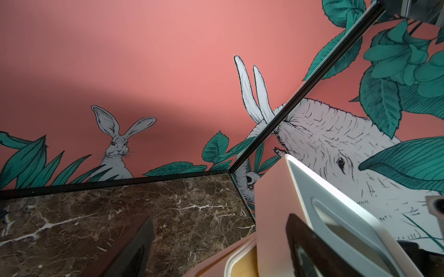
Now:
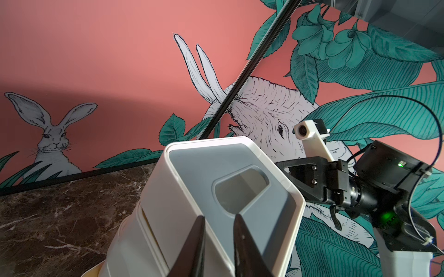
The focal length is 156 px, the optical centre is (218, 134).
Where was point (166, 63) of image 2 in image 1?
[222, 83]
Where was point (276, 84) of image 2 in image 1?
[338, 109]
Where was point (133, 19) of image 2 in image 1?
[200, 43]
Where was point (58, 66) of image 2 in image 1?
[133, 84]
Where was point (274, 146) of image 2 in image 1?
[330, 180]
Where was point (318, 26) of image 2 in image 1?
[403, 45]
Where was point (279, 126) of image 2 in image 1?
[340, 158]
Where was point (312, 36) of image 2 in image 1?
[394, 57]
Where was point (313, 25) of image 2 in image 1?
[395, 44]
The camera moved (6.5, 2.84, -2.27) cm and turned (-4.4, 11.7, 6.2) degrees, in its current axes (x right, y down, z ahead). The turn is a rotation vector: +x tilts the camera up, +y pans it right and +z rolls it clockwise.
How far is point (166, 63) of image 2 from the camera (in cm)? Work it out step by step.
Match in image 1: (222, 83)
Lens distortion: small, but non-square pixels can throw off triangulation
Depth: about 53.1 cm
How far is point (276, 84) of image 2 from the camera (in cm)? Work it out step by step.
Match in image 1: (338, 109)
Lens distortion: small
With the camera's turn undone = (338, 109) rotated by (4.4, -11.7, -6.2) degrees = (292, 90)
Shift in x = 292 - 276 = 16 px
Pixels from centre = 292 - 218 = 74 px
Depth = (focal length * move right - pixels from centre * move ahead) / shift = (156 * 6.5 - 74 * (-2.27)) / 16 = (1014 - (-167.98)) / 16 = 1181.98 / 16 = 73.9 cm
